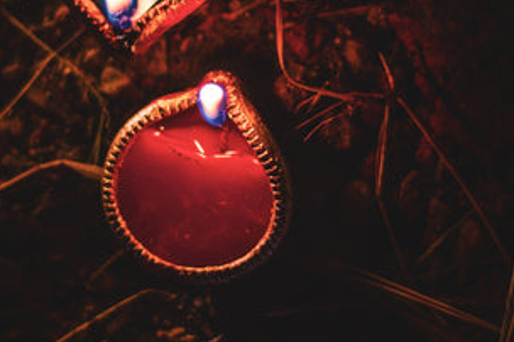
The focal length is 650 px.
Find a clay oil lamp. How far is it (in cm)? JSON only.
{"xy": [198, 183], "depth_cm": 20.0}
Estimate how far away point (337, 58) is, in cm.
22.1
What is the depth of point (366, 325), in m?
0.218
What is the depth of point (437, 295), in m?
0.217
